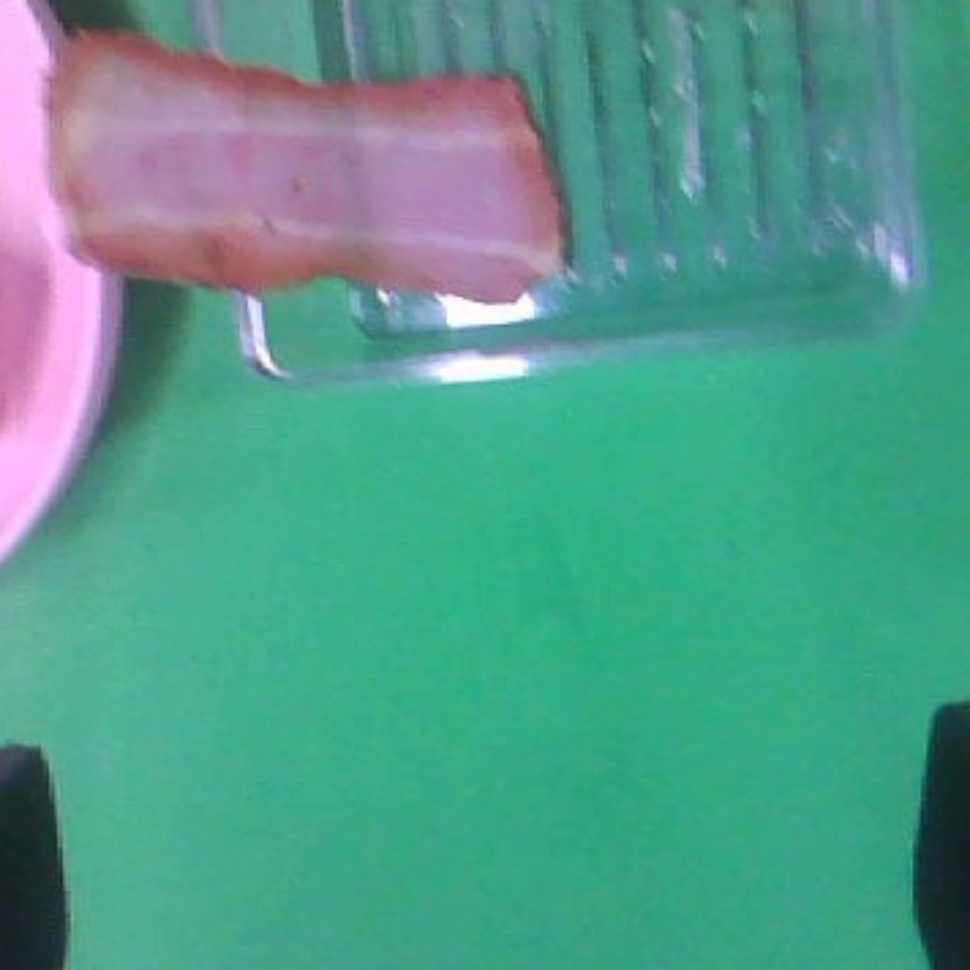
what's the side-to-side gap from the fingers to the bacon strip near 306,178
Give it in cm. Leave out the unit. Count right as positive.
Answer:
-2.7
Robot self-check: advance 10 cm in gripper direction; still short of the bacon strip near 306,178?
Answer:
Yes
